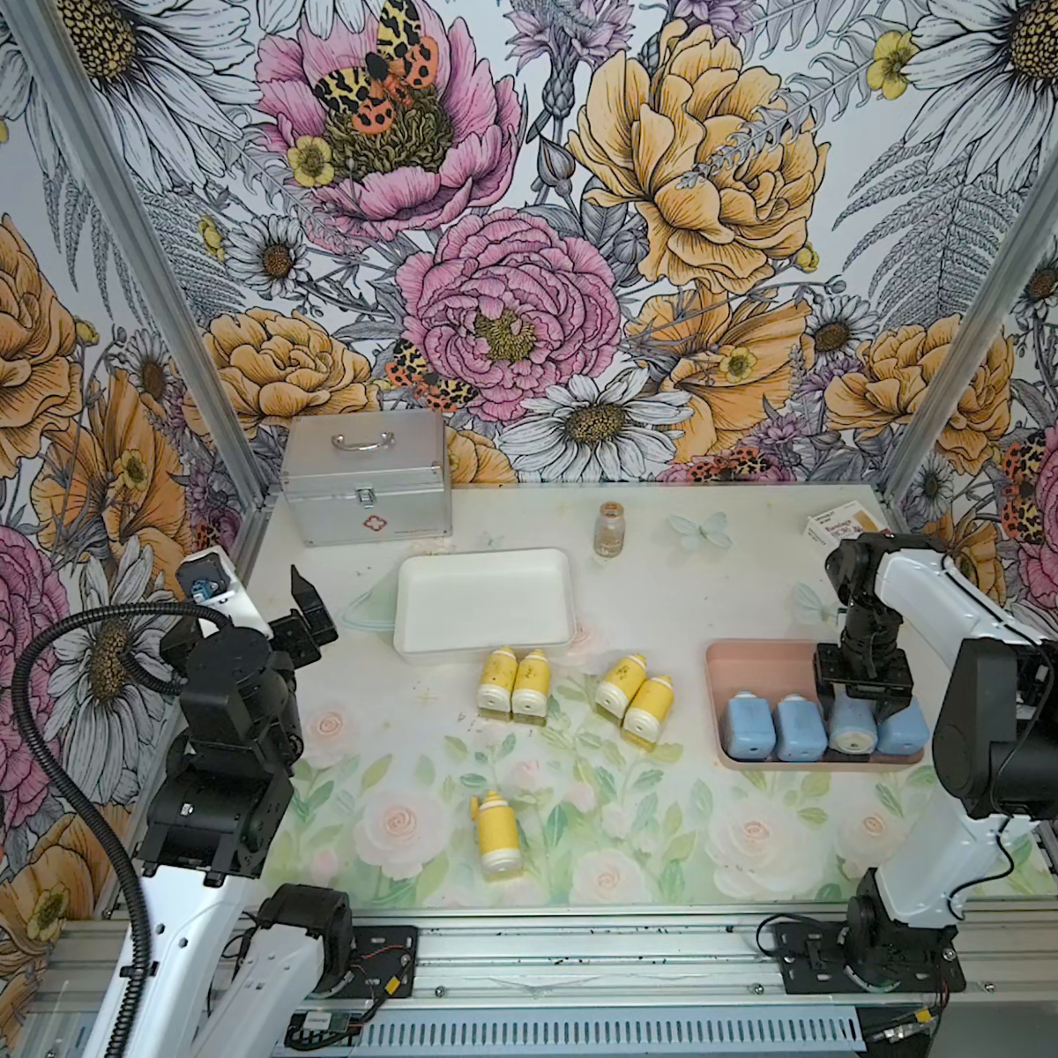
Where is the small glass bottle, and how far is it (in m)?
(609, 528), 1.111 m
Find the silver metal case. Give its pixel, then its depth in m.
(346, 478), 1.058 m
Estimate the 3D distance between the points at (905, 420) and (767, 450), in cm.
23.4
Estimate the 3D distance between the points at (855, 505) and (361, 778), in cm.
90.5
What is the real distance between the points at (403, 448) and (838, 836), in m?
0.836
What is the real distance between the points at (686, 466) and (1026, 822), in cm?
81.8
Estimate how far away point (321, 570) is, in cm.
112.0
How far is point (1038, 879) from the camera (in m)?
0.816
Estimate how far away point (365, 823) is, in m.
0.858
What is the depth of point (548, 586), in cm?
110.6
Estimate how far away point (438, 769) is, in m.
0.901
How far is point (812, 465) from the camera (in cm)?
125.4
